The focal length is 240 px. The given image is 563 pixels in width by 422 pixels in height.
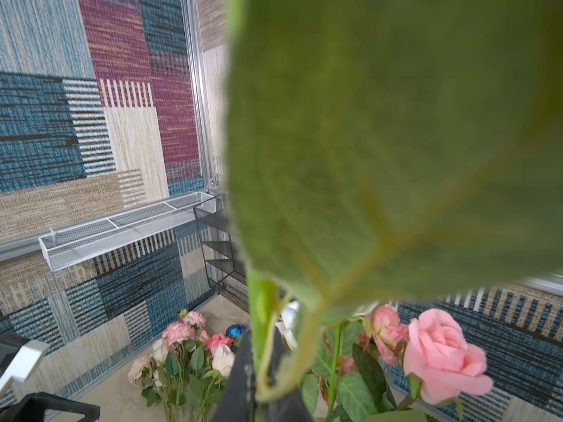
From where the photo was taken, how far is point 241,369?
2.80 inches

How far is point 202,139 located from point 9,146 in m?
0.480

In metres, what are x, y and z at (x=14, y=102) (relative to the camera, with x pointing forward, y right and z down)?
(0.433, -0.547, -0.207)

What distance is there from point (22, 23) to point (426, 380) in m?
0.818

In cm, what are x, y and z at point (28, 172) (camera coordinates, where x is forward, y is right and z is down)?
(46.8, -55.5, -7.9)

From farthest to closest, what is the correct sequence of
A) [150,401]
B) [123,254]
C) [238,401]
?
[123,254]
[150,401]
[238,401]

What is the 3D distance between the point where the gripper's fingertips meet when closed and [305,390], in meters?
0.233

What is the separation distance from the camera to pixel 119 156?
0.611 metres

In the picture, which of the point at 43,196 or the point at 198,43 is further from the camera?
the point at 198,43

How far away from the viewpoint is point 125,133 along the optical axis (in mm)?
613

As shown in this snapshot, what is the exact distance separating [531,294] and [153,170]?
0.896 metres

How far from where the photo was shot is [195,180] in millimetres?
828

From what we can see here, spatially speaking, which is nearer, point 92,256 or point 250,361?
point 250,361

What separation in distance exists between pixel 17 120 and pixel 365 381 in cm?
73.8

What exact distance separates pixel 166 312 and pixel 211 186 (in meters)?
0.453

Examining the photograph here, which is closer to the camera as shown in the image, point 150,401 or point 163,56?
point 150,401

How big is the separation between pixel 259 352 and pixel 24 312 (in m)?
0.759

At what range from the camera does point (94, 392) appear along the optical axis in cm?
58.0

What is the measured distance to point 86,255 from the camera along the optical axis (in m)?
0.510

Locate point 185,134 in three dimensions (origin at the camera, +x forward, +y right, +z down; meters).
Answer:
(0.763, -0.323, -0.239)

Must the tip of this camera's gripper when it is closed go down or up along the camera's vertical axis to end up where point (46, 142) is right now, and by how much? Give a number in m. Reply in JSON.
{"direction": "up", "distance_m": 0.194}

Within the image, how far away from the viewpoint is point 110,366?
0.688m

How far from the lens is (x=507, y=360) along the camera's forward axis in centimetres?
49.9

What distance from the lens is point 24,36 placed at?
0.428m

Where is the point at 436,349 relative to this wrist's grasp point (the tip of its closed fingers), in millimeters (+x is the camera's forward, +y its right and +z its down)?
(98, 125, 48)

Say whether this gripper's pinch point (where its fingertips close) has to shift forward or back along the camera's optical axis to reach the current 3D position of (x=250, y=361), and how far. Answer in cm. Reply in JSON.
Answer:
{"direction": "back", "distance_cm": 2.1}

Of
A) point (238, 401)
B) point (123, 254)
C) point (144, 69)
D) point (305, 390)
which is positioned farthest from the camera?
point (123, 254)
